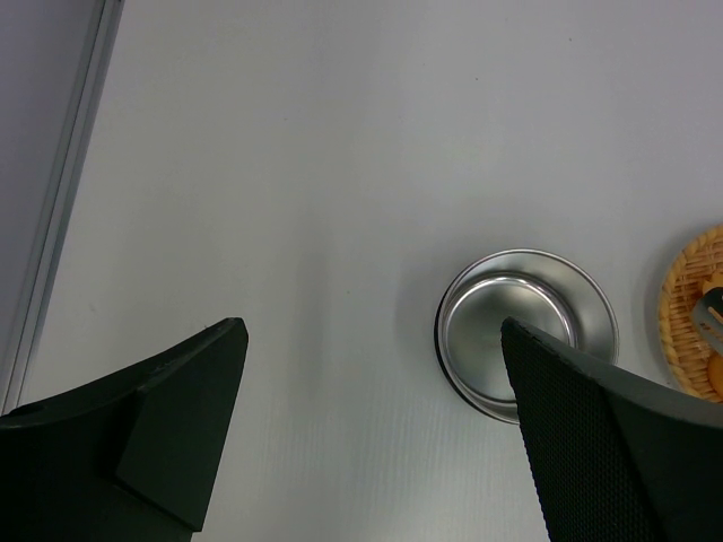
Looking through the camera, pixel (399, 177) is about 39.2 cm away.
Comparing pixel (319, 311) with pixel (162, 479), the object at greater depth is pixel (319, 311).
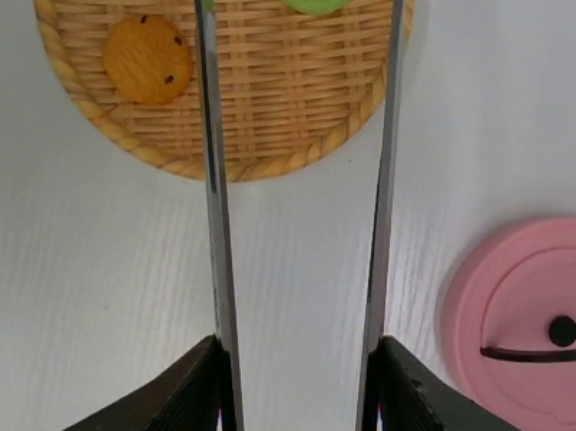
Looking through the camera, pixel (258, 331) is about 29.5 cm away.
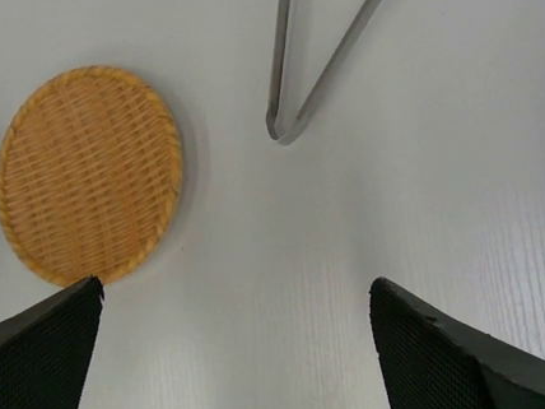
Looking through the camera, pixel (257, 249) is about 35.9 cm away.
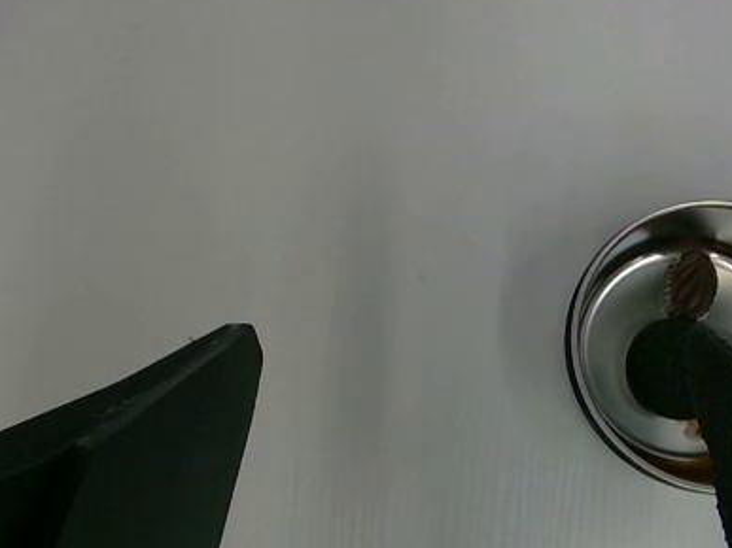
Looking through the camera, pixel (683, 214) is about 31.6 cm away.
